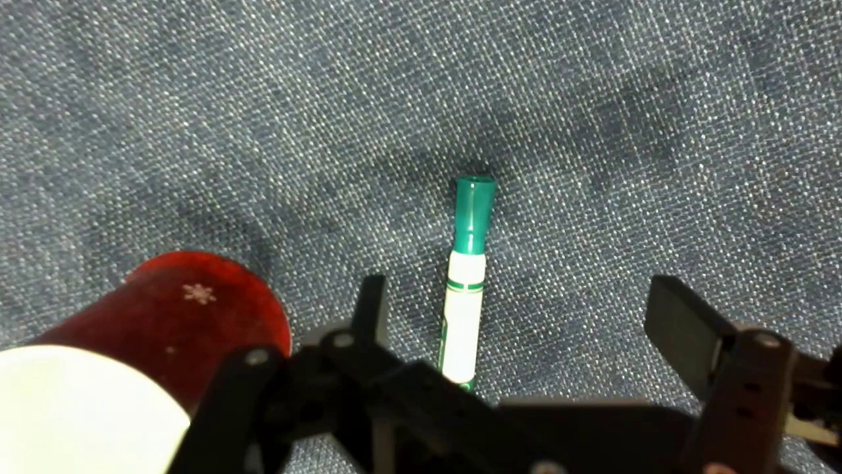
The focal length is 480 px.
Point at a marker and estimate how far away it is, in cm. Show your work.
Location: (475, 186)
Edge pixels: (447, 280), (483, 284)
Apparent size = sqrt((483 - 447)**2 + (284 - 280)**2) = 36 px
Real size ~ 1.6 cm
Depth = focal length * real size / apparent size = 480 * 1.6 / 36 = 21.3 cm
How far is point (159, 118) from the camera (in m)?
0.21
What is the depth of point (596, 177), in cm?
21.9
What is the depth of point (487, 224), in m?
0.21
